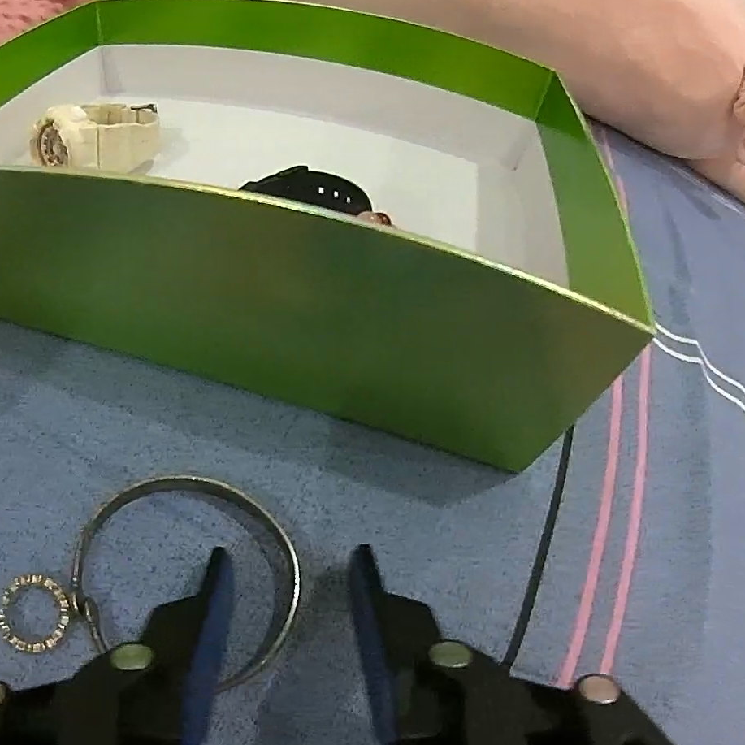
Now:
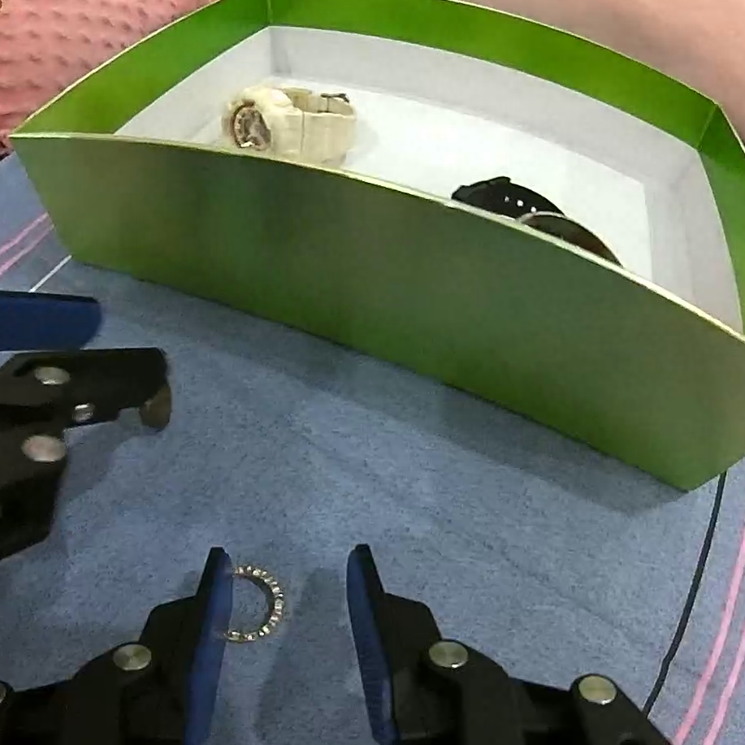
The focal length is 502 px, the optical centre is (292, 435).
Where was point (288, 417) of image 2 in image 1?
[54, 428]
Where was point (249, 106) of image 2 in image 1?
[50, 125]
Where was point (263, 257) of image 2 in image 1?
[21, 269]
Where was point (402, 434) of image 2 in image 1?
[165, 436]
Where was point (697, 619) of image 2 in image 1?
[543, 615]
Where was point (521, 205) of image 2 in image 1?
[321, 191]
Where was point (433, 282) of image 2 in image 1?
[161, 269]
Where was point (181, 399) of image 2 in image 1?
out of view
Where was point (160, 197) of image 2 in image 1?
out of view
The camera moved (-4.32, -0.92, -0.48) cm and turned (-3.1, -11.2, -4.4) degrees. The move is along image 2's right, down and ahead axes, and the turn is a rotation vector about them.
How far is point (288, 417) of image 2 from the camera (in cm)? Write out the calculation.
Match in image 1: (54, 428)
Lens distortion: too large to triangulate
Estimated depth ≈ 16.1 cm
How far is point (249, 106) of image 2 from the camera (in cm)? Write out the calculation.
Match in image 1: (50, 125)
Lens distortion: too large to triangulate
Estimated depth ≈ 19.0 cm
